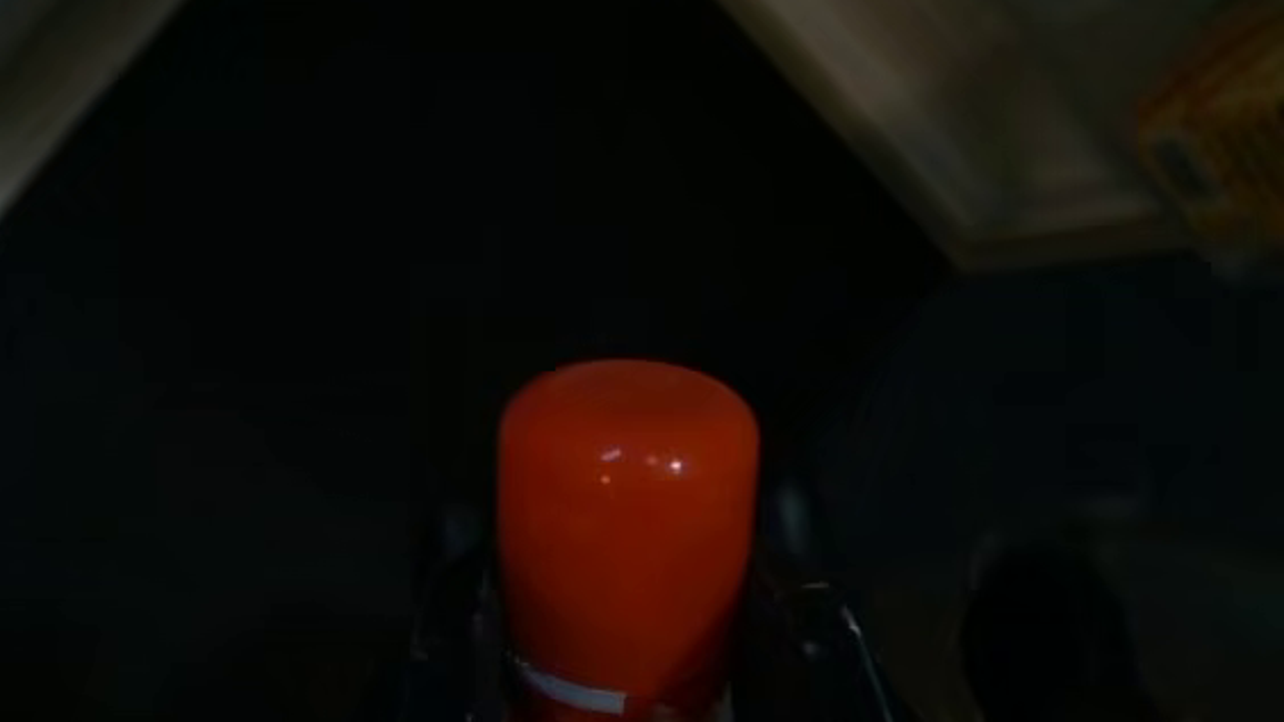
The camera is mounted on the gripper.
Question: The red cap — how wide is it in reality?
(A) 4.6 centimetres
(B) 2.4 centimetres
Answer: (B)

